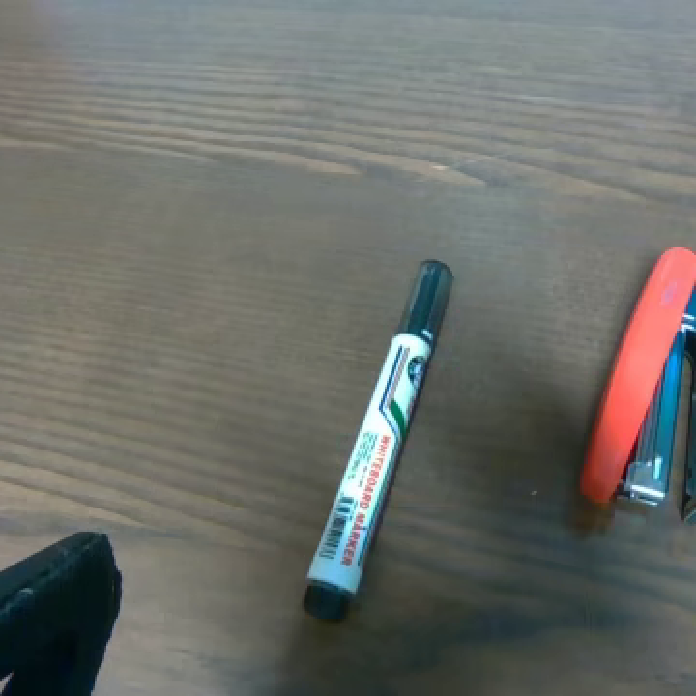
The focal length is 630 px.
> In which direction and by how much should the end effector translate sideways to align with the black-and-white marker pen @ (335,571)? Give it in cm.
Left 2.0 cm.
> In which direction and by how much should the end effector translate sideways to align with the box cutter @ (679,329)? Give it in cm.
Right 9.9 cm.
> Is the box cutter still farther away than 20 cm along the line the tool tip is pointing? (Y/N)
N.
> Along the approach direction, how far is the black-and-white marker pen past the fingertips? Give it in cm.
6.8 cm.
> Up or down, in the image from the gripper's camera, to point the fingers at the black-and-white marker pen?
Down.
